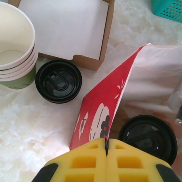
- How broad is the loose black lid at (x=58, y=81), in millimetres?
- 91 millimetres
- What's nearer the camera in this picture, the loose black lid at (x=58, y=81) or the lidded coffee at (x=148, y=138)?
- the lidded coffee
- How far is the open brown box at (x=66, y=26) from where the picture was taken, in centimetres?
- 37.2 centimetres
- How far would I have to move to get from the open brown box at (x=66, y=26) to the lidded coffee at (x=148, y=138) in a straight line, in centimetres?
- 30.6 centimetres
